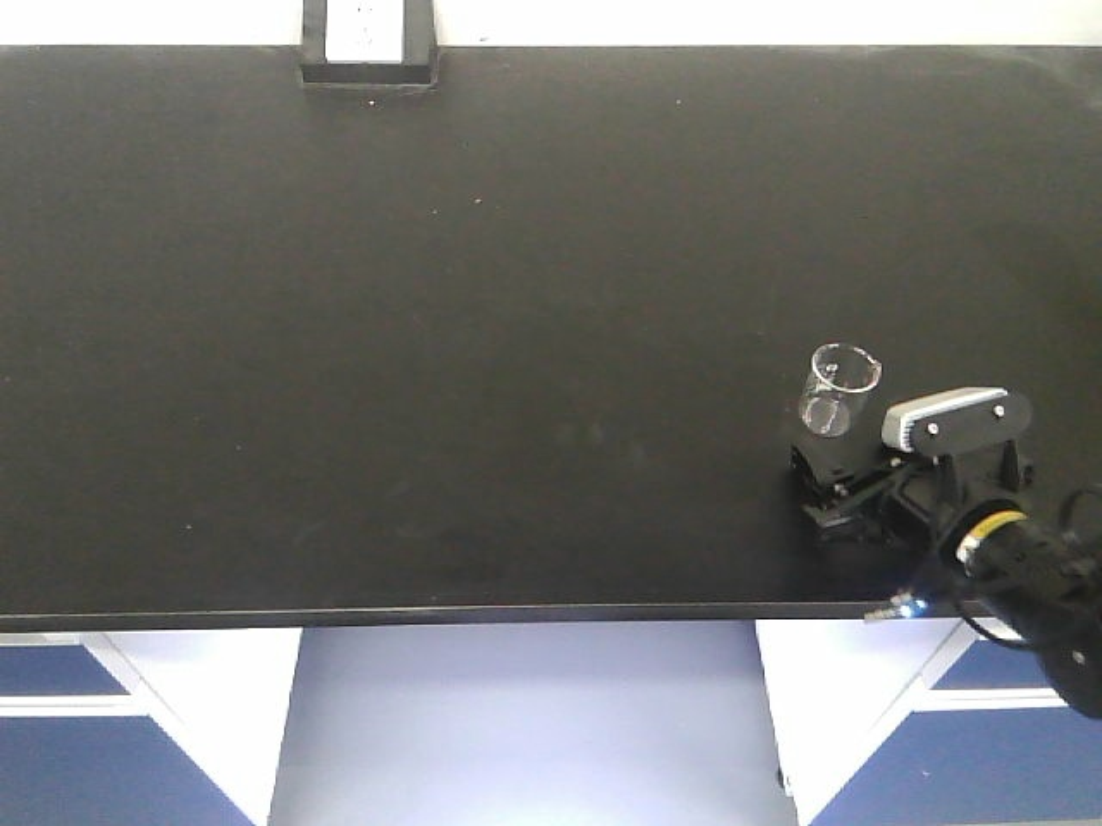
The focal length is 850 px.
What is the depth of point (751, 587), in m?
0.57
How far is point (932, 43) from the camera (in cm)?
105.2
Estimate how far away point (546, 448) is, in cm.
64.7
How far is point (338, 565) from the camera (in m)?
0.58
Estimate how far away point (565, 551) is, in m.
0.59
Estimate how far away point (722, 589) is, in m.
0.57
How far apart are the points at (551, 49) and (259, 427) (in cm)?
64.2
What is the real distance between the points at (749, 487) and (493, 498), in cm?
18.7
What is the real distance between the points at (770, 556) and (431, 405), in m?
0.28
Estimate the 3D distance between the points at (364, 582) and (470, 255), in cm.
34.1
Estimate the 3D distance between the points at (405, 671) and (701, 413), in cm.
85.7
